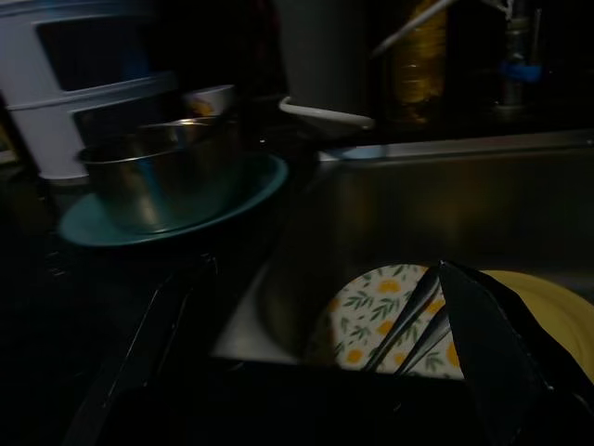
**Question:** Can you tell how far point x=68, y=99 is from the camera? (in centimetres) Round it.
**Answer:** 47cm.

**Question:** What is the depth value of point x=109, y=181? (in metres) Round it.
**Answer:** Roughly 0.31m from the viewpoint.

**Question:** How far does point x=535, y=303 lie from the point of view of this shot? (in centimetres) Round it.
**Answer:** Estimated at 40cm.

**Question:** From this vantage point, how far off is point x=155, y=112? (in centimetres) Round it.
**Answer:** Around 56cm.

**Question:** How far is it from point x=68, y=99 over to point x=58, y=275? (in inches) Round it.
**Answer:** I get 12in.

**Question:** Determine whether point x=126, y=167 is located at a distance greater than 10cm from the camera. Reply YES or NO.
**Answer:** YES

